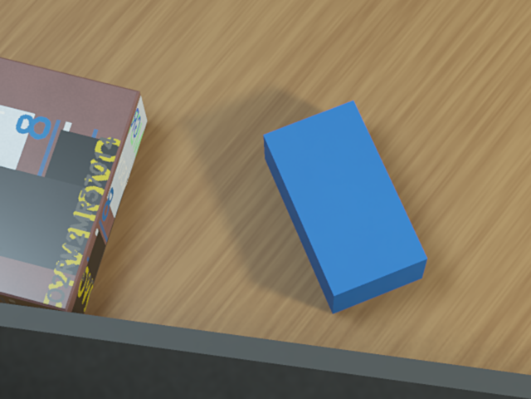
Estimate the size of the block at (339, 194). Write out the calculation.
True span ≈ 7.1 cm
Edges: (306, 118), (383, 293)
Span in the image = √((383 − 306)² + (293 − 118)²) = 191 px
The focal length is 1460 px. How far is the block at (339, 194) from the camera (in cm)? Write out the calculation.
Depth = focal length × true span ÷ span in the image = 1460 × 7.1 ÷ 191 = 54.3 cm
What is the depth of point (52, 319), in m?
0.421
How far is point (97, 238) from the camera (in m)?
0.536
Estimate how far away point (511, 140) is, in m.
0.566
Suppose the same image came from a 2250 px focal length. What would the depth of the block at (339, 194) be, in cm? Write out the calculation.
Depth = focal length × true span ÷ span in the image = 2250 × 7.1 ÷ 191 = 83.6 cm
